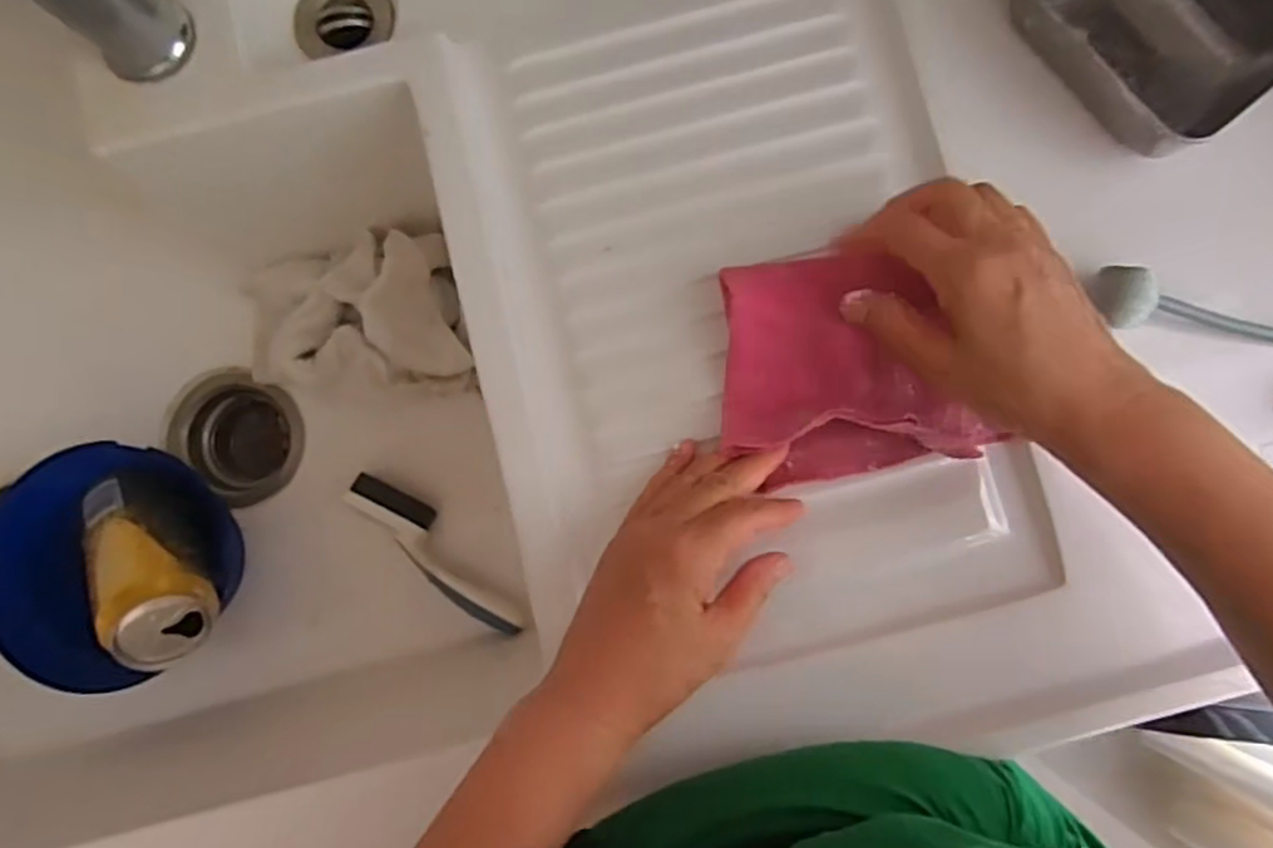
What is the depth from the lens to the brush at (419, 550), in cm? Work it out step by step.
Edge pixels: (359, 473), (520, 632)
Actual span across the line of sight ≈ 17.4 cm
Span in pixels = sqrt((520 - 359)^2 + (632 - 473)^2) = 226 px
Focal length ≈ 800 px
Distance = focal length * actual span / span in pixels = 800 * 17.4 / 226 = 61.6 cm
